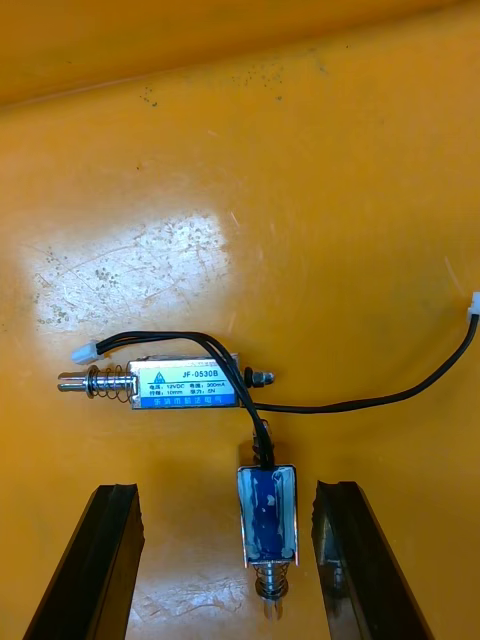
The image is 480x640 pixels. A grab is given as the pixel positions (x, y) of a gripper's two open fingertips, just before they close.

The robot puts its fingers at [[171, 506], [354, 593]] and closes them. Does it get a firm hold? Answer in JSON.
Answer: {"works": true}

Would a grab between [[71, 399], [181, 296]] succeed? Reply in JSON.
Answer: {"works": false, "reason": "slips"}

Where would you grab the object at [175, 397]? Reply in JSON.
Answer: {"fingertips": [[177, 458], [353, 455]]}

